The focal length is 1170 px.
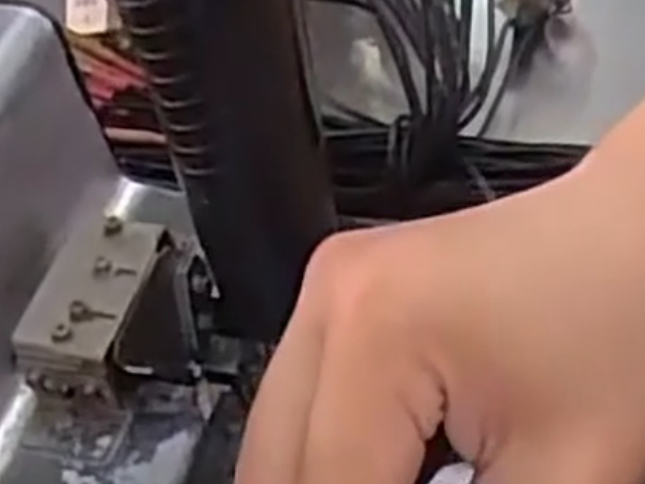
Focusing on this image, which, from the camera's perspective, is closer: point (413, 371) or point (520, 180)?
point (413, 371)

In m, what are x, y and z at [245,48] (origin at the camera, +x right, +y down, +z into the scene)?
(-0.015, -0.038, 0.238)

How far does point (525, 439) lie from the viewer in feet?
0.768

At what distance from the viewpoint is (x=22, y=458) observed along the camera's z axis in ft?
0.988

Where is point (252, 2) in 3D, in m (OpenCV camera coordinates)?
(-0.013, -0.046, 0.229)

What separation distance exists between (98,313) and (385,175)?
0.141 m

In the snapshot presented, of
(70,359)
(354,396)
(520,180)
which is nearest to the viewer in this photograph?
(354,396)

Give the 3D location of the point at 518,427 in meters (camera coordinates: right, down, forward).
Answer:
(0.040, 0.038, 0.234)

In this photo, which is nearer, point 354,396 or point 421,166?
point 354,396

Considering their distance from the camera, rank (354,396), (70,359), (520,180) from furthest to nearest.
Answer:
(520,180) → (70,359) → (354,396)

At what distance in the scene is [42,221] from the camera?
1.086 ft

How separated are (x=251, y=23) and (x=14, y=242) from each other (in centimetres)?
12.0

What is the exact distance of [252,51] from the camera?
0.238m

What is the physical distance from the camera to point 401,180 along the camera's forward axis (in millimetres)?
407

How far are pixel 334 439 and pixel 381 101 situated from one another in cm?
27.5

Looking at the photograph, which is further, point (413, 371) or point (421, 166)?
point (421, 166)

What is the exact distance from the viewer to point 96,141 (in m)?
0.352

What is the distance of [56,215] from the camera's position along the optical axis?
338 mm

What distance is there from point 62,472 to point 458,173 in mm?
175

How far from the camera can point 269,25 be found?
233 millimetres

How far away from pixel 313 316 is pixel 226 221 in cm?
4.3

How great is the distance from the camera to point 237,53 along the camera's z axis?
239 millimetres

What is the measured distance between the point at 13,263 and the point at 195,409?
0.066 metres
